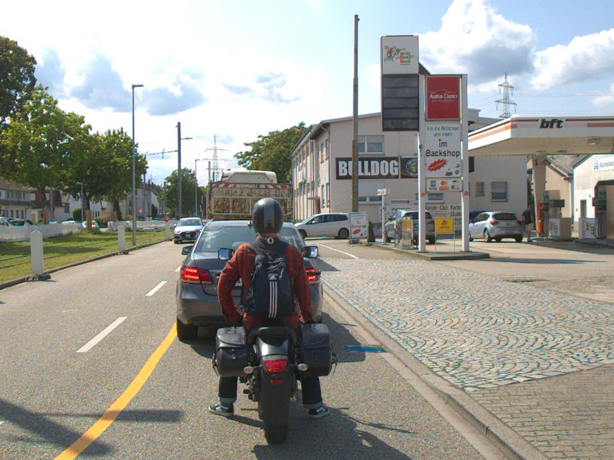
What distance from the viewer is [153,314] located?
11646mm

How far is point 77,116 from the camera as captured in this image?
60.9 meters

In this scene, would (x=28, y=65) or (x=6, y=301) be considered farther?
(x=28, y=65)

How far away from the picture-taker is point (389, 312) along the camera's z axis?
11987 millimetres

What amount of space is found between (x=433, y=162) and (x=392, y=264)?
598 cm

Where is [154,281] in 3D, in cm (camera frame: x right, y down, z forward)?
(-360, 115, 1741)

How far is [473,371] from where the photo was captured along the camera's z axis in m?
7.51

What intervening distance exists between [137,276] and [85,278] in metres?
1.32

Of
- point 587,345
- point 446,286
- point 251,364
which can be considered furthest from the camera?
point 446,286

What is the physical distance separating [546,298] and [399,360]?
5570mm

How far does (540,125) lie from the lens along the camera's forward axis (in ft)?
97.5

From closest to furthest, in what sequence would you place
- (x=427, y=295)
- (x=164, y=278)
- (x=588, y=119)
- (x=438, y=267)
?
(x=427, y=295) → (x=164, y=278) → (x=438, y=267) → (x=588, y=119)

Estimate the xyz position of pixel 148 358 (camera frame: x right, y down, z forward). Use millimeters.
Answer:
(-1734, 1342, 8069)

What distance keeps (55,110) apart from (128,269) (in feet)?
132

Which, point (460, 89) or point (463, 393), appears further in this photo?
point (460, 89)

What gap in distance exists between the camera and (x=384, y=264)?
875 inches

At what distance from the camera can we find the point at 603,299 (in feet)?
41.2

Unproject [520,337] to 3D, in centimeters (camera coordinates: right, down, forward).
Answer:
(259, 125, 920)

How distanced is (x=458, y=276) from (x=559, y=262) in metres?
6.15

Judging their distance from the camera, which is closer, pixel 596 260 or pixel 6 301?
pixel 6 301

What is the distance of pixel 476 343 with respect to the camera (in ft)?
29.1

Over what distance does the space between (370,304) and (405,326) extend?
2461 millimetres

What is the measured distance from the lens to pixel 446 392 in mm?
6761
